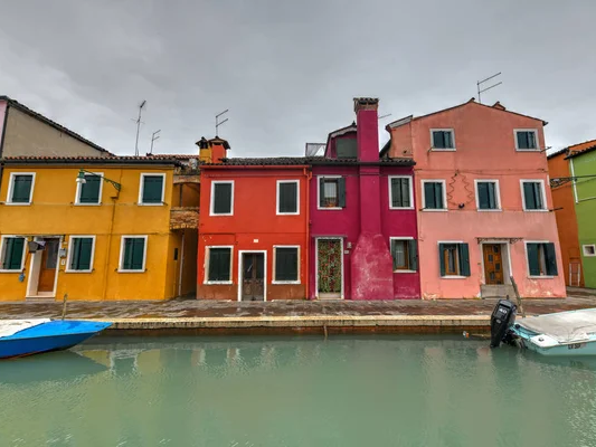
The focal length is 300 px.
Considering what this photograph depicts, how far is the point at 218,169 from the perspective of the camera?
1427 centimetres

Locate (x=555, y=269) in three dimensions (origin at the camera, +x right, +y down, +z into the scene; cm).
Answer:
(1185, 213, 1322)

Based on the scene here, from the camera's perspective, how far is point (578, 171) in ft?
52.9

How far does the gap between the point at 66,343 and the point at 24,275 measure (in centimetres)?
793

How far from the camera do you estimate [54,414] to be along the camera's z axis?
18.1ft

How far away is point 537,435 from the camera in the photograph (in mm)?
4583

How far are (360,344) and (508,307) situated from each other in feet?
14.0

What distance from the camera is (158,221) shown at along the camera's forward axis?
1401 centimetres

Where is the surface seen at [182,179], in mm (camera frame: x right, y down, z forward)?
(-5557, -2143, 14513)

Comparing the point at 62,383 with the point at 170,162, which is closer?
the point at 62,383

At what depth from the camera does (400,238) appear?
13.7m

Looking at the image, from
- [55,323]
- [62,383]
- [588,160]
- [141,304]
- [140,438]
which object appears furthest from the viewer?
[588,160]

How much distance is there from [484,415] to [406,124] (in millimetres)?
12828

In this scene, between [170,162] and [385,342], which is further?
[170,162]

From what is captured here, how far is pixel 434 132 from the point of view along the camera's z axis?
14.5m

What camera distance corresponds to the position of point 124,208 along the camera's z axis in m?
14.1

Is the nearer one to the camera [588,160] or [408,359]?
[408,359]

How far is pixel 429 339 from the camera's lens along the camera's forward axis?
29.5ft

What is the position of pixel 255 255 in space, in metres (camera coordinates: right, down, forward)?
(-1.97, 1.48, 13.89)

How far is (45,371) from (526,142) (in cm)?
2037

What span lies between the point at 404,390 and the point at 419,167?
10901 millimetres

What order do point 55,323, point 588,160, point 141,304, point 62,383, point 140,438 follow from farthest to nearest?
point 588,160, point 141,304, point 55,323, point 62,383, point 140,438

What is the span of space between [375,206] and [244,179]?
630cm
